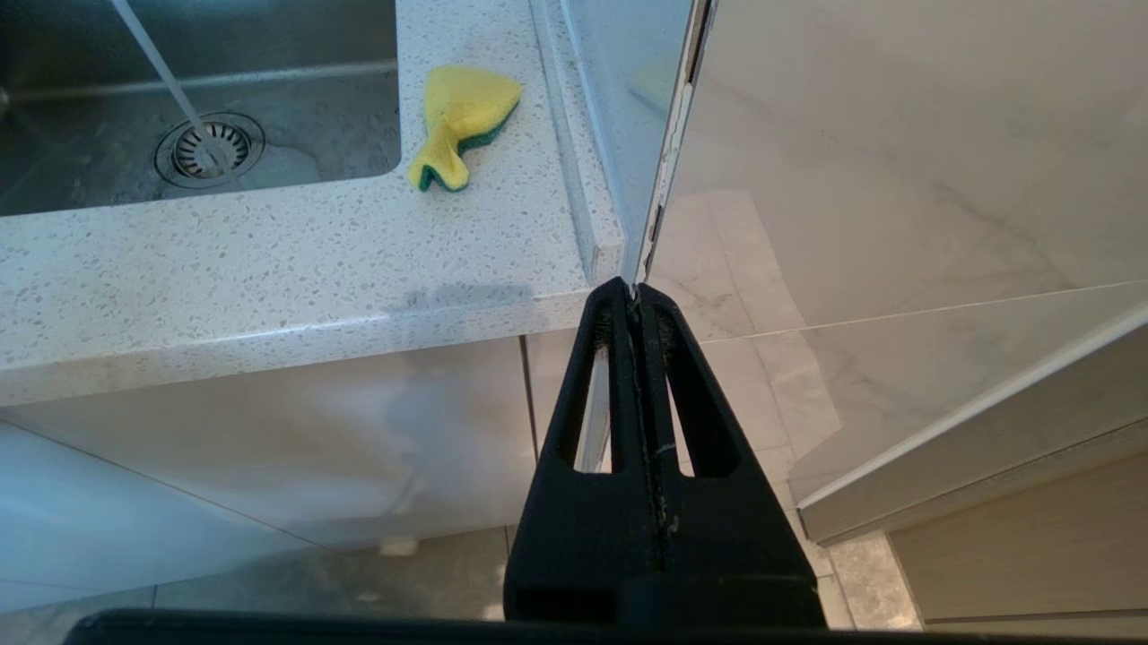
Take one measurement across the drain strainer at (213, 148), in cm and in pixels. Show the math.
Real span ≈ 11.6 cm
Endpoints: (159, 171), (261, 129)
Apparent span = √((261 − 159)² + (171 − 129)²) = 110 px
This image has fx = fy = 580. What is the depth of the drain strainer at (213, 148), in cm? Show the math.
Depth = focal length × real span / apparent span = 580 × 11.6 / 110 = 61.2 cm
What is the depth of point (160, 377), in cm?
30.8
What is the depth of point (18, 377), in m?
0.292
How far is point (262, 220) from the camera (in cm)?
33.3
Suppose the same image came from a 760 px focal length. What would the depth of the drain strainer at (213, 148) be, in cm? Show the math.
Depth = focal length × real span / apparent span = 760 × 11.6 / 110 = 80.1 cm
